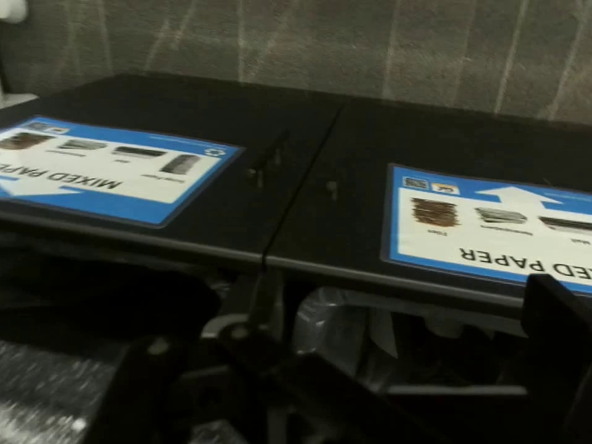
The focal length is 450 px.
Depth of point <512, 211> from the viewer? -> Maybe 18.3 in.
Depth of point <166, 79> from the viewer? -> Maybe 36.0 in.
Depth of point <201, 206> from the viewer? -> Maybe 16.9 in.
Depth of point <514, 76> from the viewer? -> Maybe 34.7 in.
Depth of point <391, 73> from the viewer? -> Maybe 36.6 in.
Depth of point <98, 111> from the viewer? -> Maybe 26.4 in.
